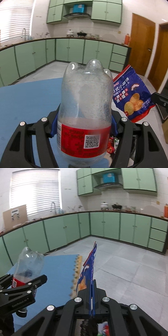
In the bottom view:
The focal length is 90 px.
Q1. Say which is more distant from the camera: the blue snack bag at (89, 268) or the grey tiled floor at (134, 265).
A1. grey tiled floor

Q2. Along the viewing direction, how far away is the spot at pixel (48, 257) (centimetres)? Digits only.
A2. 59.3

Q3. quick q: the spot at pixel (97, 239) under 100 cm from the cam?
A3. No

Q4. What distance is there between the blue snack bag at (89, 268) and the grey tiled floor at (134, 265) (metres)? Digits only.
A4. 1.314

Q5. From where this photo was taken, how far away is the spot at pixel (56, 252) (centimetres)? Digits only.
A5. 187.2

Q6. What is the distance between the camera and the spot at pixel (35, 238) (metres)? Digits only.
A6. 1.534

